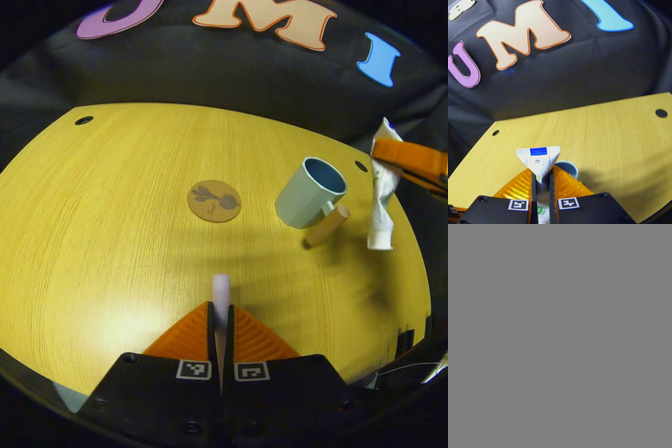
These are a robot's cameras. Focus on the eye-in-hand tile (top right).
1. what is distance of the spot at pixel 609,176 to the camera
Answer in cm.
It's 23.3 centimeters away.
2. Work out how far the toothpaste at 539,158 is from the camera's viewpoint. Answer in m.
The camera is 0.108 meters from the toothpaste at 539,158.
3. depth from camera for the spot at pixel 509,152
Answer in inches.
Estimated at 17.1 inches.
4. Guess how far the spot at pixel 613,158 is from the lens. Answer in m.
It's 0.272 meters away.
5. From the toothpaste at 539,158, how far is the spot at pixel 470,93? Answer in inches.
Roughly 29.9 inches in a straight line.
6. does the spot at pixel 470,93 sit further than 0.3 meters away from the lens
yes
